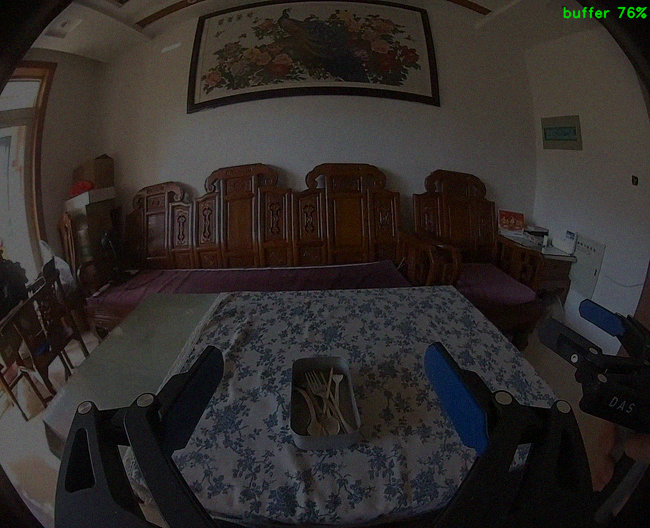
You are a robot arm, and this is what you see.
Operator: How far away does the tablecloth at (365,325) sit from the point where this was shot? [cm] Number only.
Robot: 75.8
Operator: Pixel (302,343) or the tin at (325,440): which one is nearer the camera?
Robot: tin at (325,440)
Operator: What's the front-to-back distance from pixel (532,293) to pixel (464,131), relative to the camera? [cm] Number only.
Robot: 34.0
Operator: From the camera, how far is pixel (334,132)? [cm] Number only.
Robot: 145.8
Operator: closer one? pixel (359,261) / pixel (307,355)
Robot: pixel (307,355)
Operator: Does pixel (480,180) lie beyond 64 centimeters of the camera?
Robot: yes
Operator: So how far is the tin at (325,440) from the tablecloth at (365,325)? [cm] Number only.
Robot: 43.5
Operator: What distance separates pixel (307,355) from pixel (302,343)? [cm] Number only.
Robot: 4.7
